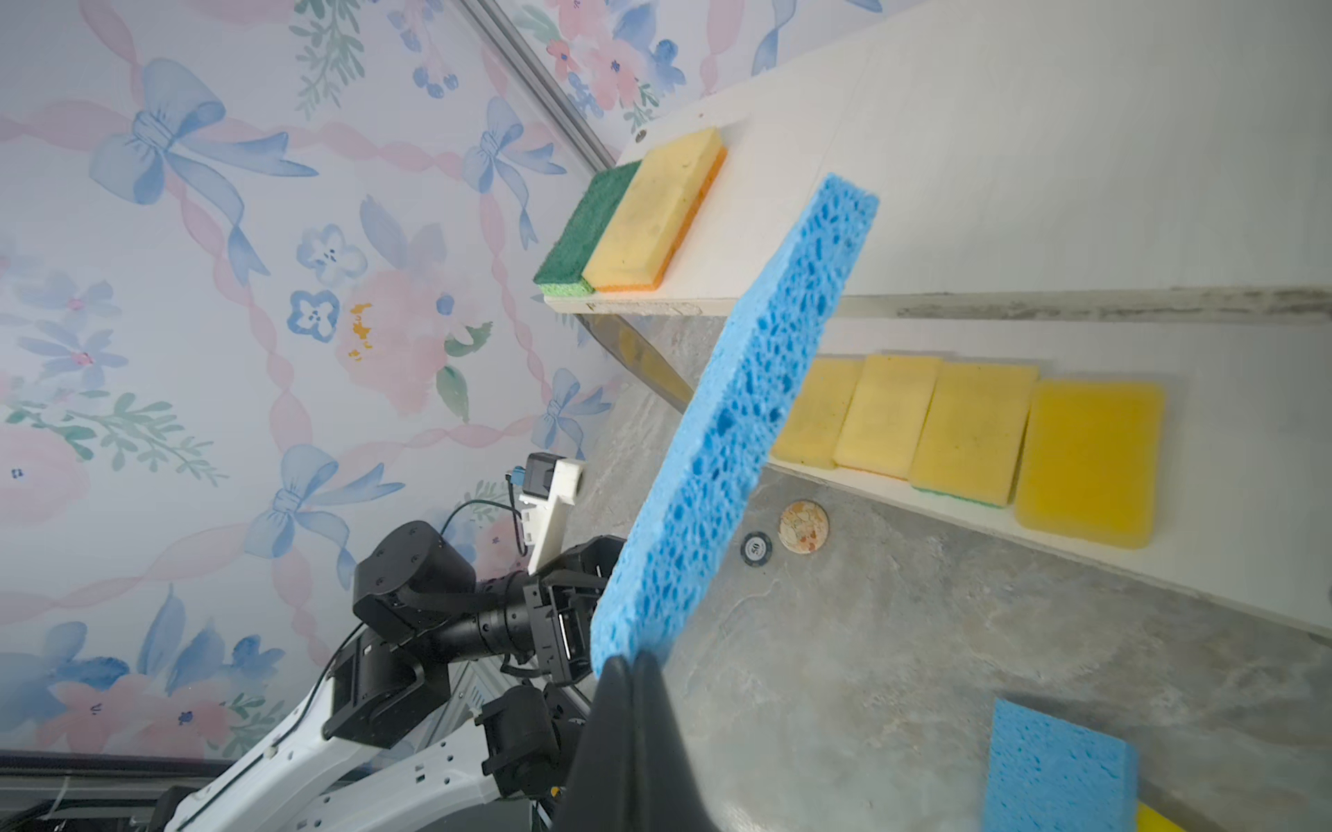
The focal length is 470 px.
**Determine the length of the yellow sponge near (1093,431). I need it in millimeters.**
113 millimeters

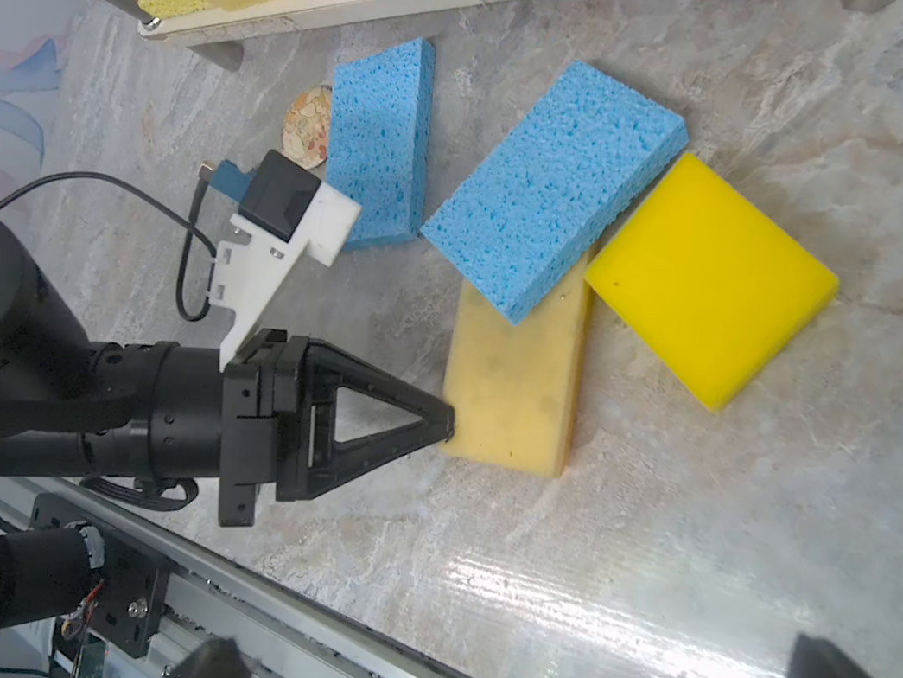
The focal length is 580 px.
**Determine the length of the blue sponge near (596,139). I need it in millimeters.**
118 millimeters

